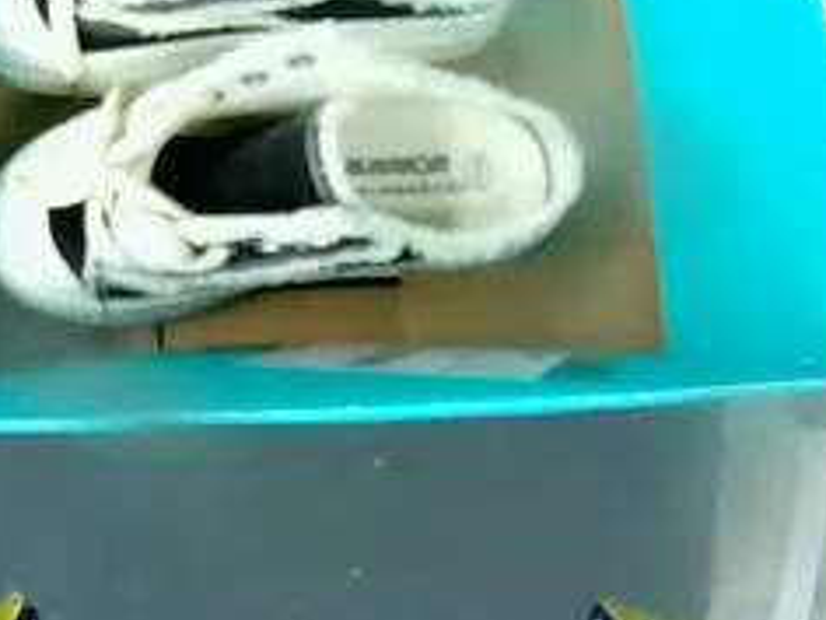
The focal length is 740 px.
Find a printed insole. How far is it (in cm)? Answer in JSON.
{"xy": [439, 166], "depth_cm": 31.5}
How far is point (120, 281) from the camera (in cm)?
28.5
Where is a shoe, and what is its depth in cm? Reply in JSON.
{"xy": [313, 155], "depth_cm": 25.5}
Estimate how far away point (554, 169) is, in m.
0.301
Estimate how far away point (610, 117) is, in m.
0.340
